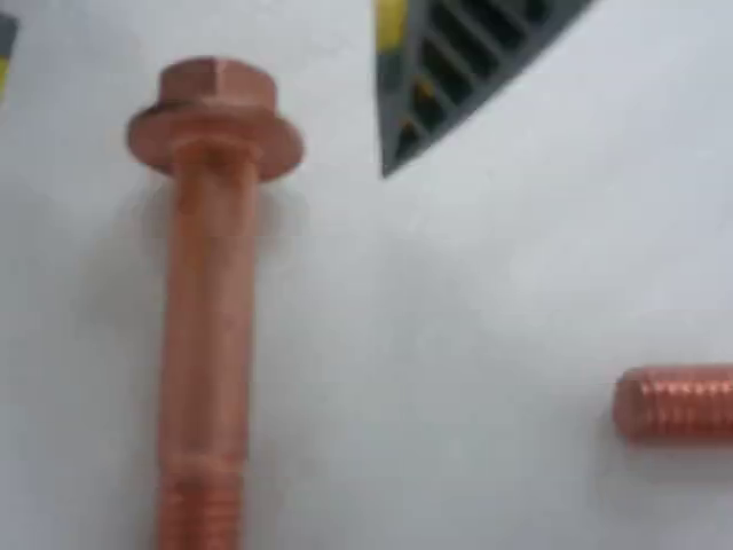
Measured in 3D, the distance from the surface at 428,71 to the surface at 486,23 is 1cm.
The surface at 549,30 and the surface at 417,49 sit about 2cm from each other.
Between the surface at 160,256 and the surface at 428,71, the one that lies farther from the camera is the surface at 160,256.
